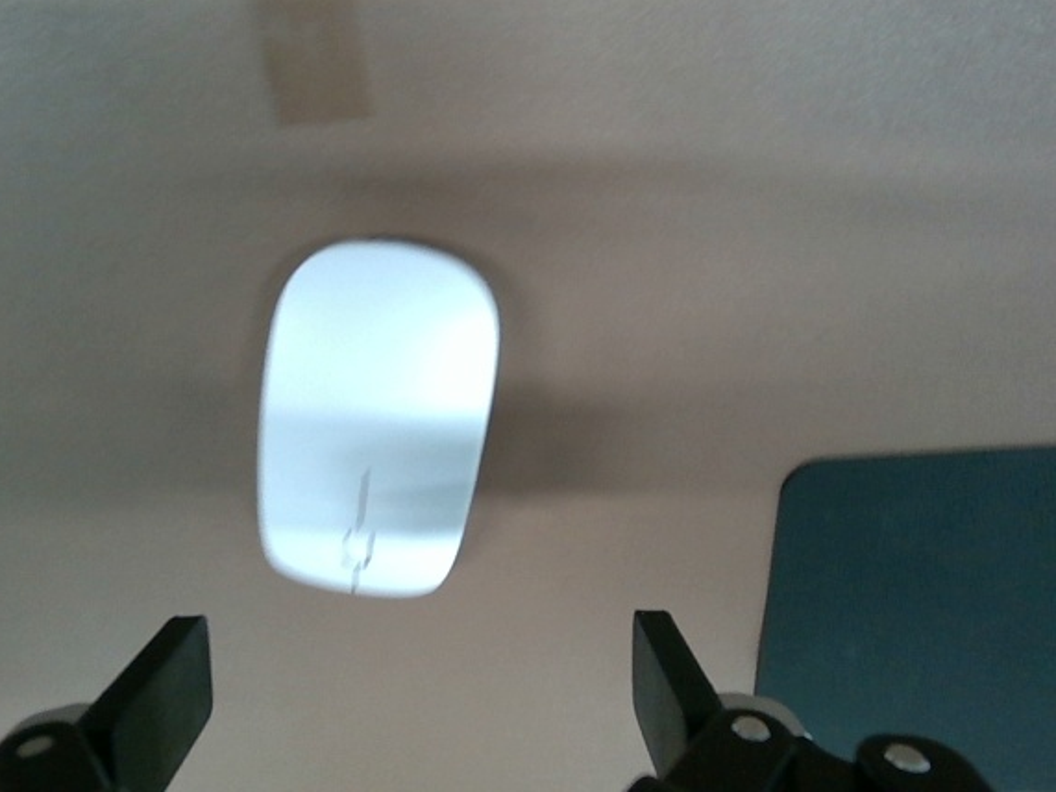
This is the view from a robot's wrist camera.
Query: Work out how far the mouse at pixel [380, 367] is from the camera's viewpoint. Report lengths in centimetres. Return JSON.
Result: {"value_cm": 19.5}
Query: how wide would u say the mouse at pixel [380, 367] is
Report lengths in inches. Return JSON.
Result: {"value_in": 2.5}
